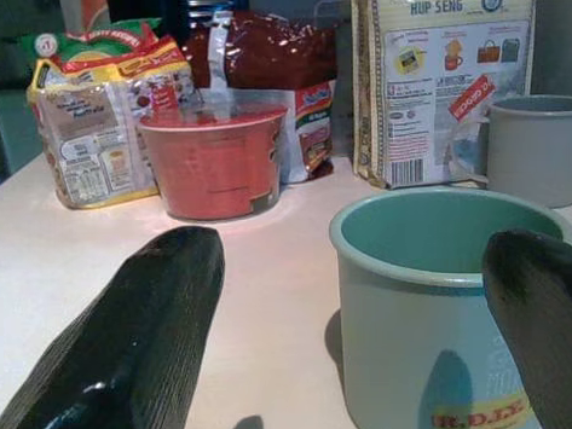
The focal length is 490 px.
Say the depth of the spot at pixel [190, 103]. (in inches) Relative to the camera, the spot at pixel [190, 103] sits at a depth of 19.4 inches.
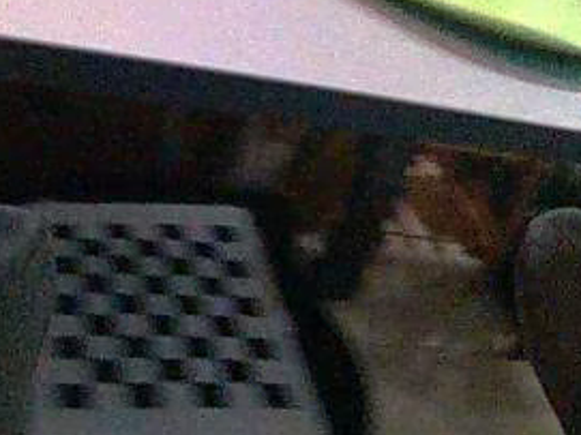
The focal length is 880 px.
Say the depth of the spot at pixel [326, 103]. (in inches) Relative to the camera, the spot at pixel [326, 103] sits at a depth of 12.9 inches.
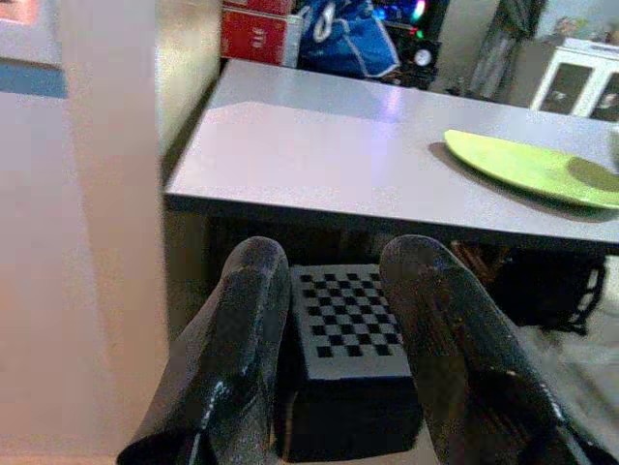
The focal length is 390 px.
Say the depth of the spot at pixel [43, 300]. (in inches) Relative to the camera, the spot at pixel [43, 300] sits at a depth of 23.2 inches.
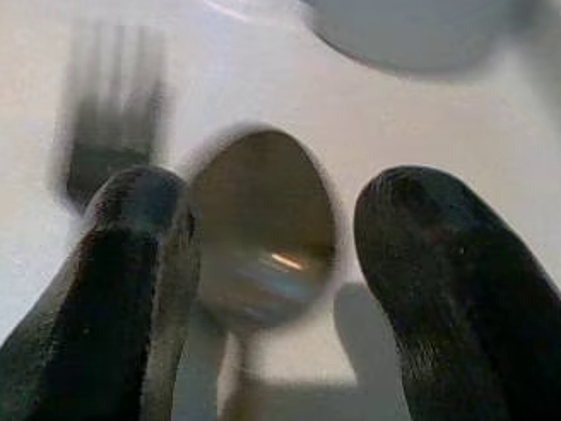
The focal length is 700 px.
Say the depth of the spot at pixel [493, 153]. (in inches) Relative to the camera, the spot at pixel [493, 153] sits at a depth of 8.4 inches.
